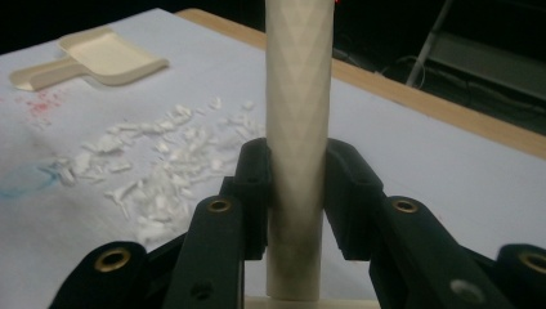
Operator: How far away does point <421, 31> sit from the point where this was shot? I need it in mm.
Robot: Close to 1468mm.
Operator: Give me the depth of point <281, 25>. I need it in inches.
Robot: The depth is 3.4in.
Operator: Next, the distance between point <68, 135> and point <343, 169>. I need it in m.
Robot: It comes to 0.361m.
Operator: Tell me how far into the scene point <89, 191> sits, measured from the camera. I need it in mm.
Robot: Looks like 276mm.
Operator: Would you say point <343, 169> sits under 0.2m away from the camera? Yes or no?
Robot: yes
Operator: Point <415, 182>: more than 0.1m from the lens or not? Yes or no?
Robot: yes
